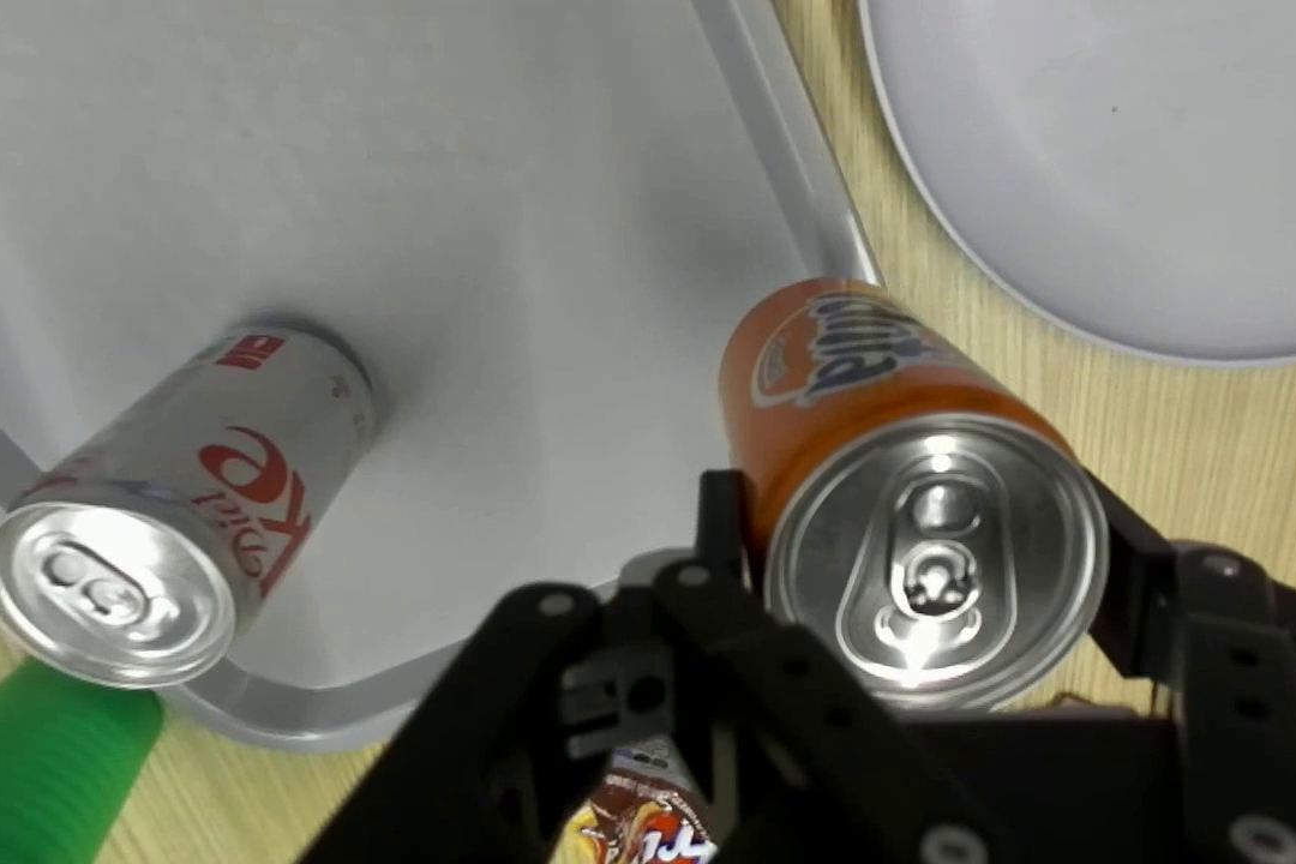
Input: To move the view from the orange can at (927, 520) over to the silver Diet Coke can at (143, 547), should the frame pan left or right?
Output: Left.
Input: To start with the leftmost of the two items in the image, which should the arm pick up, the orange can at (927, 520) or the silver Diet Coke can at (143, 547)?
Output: The silver Diet Coke can.
